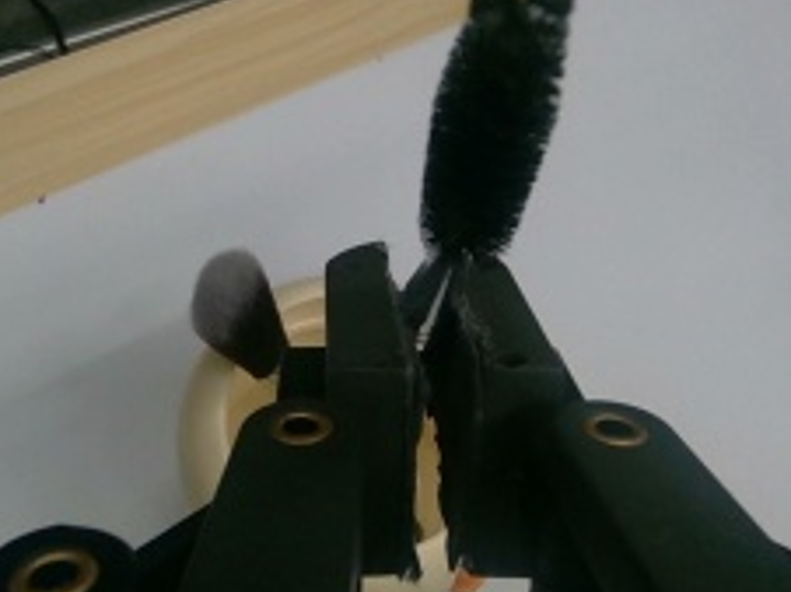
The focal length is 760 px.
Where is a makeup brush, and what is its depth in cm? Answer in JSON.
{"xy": [232, 306], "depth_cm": 20.1}
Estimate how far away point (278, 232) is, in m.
0.364
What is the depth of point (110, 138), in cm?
40.4
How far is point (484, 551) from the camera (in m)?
0.083
